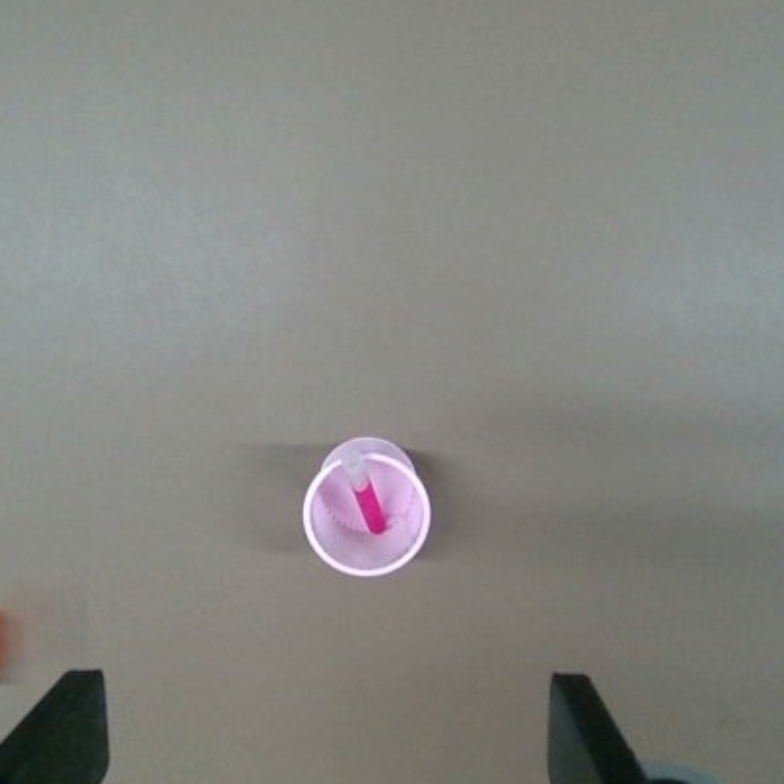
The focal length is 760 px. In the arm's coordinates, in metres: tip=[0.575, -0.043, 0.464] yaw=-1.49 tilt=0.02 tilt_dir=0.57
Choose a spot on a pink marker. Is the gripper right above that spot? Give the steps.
Pink marker: at (355, 462)
Going straight down, the gripper lands at: (367, 485)
Offset right in the picture ≈ -0.008 m
Offset up in the picture ≈ 0.019 m
Picture right, in the arm's axes = (cos(yaw), sin(yaw)) = (cos(-1.49), sin(-1.49)) = (0.081, -0.997)
Picture up, in the arm's axes = (-sin(yaw), cos(yaw)) = (0.997, 0.081)
Move = offset right * picture right + offset up * picture up = -0.008 * (0.081, -0.997) + 0.019 * (0.997, 0.081) = (0.018, 0.010) m
New position = tip + move = (0.575, -0.043) + (0.018, 0.010) = (0.593, -0.033) m
Length of the move = sqrt(0.018^2 + 0.010^2) = 0.021 m
Lined up (within 0.02 m)? 0.021 >= 0.02, so no
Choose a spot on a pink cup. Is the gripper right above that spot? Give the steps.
Pink cup: at (337, 534)
Going straight down, the gripper lands at: (367, 485)
Offset right in the picture ≈ -0.026 m
Offset up in the picture ≈ -0.045 m
Picture right, in the arm's axes = (cos(yaw), sin(yaw)) = (cos(-1.49), sin(-1.49)) = (0.081, -0.997)
Picture up, in the arm's axes = (-sin(yaw), cos(yaw)) = (0.997, 0.081)
Move = offset right * picture right + offset up * picture up = -0.026 * (0.081, -0.997) + (-0.045) * (0.997, 0.081) = (-0.047, 0.022) m
New position = tip + move = (0.575, -0.043) + (-0.047, 0.022) = (0.528, -0.021) m
Length of the move = sqrt((-0.047)^2 + 0.022^2) = 0.052 m
Lined up (within 0.02 m)? 0.052 >= 0.02, so no
